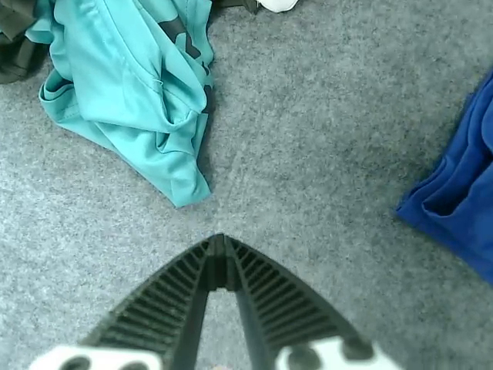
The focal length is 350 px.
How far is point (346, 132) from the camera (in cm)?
26.7
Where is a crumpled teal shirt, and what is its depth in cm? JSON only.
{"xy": [131, 92], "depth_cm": 23.4}
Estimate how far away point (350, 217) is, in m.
0.268
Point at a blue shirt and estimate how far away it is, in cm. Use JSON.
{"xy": [462, 193], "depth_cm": 24.3}
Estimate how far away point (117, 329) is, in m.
0.085
